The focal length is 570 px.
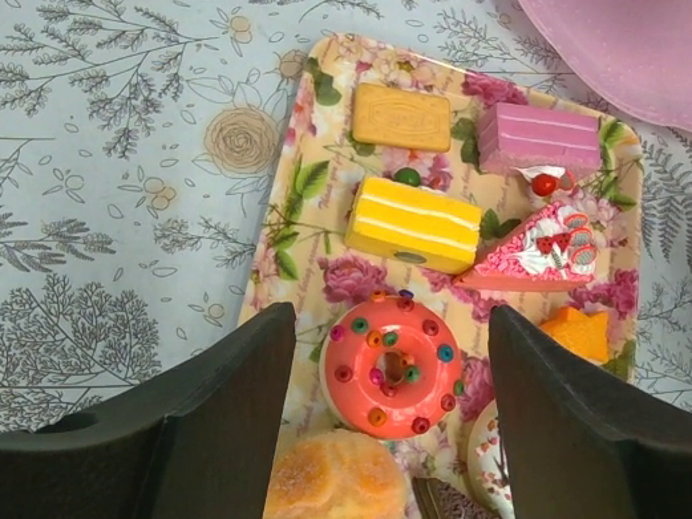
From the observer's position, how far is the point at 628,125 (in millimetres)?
360

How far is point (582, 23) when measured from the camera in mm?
366

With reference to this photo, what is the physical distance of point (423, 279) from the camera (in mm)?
306

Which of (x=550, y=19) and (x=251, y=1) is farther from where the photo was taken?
(x=550, y=19)

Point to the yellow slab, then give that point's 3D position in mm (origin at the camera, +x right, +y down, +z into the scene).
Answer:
(416, 223), at (36, -18, 283)

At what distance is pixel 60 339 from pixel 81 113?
0.373 ft

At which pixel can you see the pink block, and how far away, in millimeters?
[539,137], 309 millimeters

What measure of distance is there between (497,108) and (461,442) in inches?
7.11

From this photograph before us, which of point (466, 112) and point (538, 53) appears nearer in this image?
point (466, 112)

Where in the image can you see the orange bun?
[338, 498]

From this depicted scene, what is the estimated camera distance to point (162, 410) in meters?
0.083

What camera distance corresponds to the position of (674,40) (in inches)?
14.90

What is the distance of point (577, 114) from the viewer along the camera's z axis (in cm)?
31.7

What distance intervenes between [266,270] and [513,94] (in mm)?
180

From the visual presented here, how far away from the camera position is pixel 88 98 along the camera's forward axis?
0.303 m

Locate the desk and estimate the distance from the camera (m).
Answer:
(36, 120), 0.296 m

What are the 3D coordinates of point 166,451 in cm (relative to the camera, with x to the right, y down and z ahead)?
(-2.2, 2.4, 7.3)

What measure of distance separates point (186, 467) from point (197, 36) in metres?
0.292

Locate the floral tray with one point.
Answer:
(292, 205)

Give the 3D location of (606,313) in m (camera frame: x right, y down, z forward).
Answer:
(0.148, 0.031, 0.312)

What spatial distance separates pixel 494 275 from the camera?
281mm

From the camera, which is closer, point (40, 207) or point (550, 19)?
point (40, 207)
